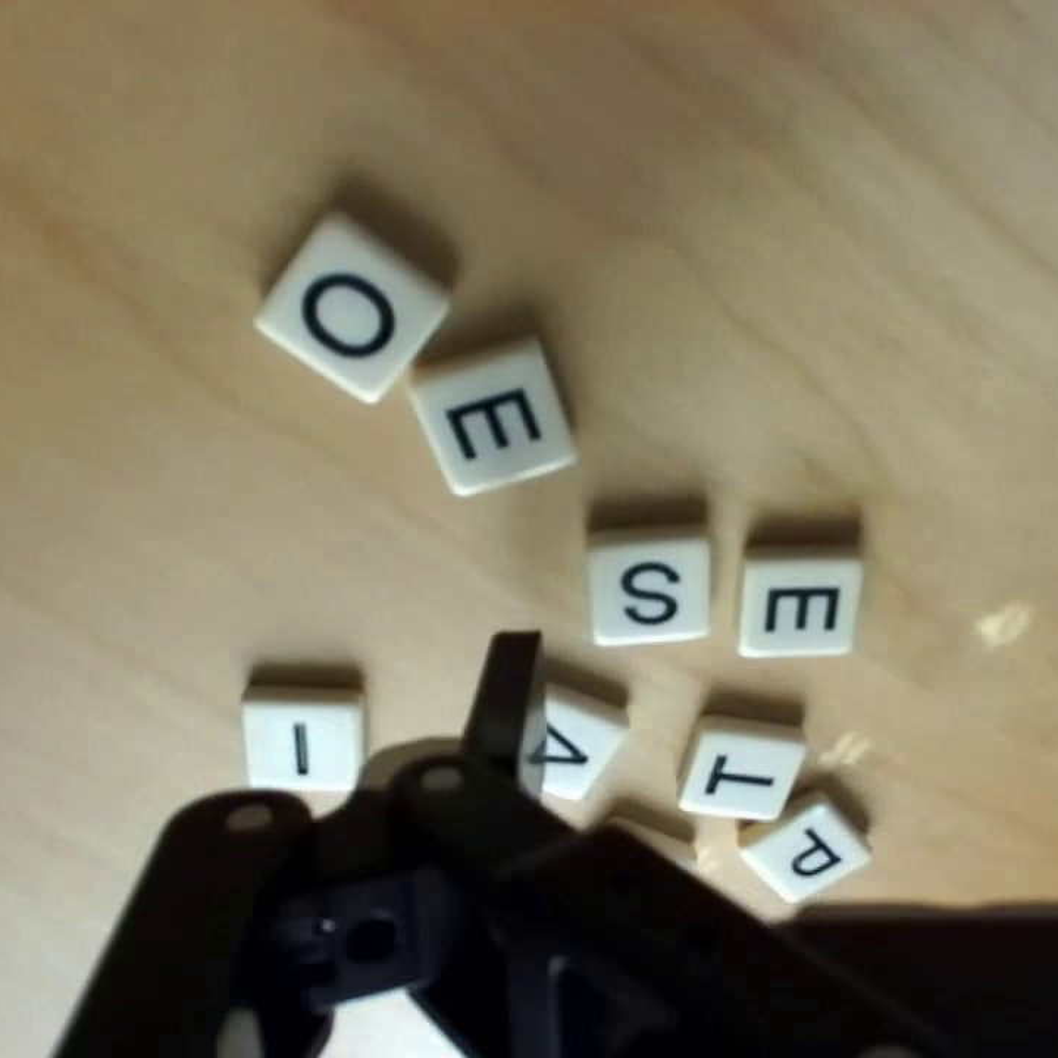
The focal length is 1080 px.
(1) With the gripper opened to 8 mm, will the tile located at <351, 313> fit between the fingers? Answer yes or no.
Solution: No.
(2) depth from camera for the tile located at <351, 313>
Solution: Looks like 5.3 in.
